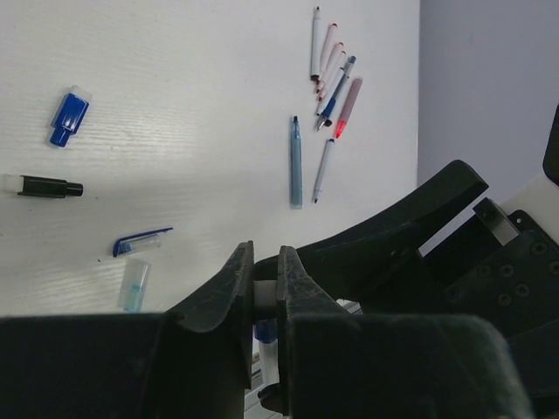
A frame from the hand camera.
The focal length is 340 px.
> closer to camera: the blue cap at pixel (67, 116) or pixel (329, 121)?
blue cap at pixel (67, 116)
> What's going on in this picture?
A black robotic gripper is over a light-coloured table with markers, pens and caps spread across it.
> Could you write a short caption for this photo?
A black gripper reaches over a pale table scattered with pens and markers.
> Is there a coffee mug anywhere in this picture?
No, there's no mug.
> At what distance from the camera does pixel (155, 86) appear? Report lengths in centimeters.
26.5
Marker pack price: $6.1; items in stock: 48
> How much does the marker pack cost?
The marker pack costs $6.1.
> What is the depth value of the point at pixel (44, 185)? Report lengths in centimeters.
20.4
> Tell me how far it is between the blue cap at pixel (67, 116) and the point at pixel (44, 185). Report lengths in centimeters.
4.6
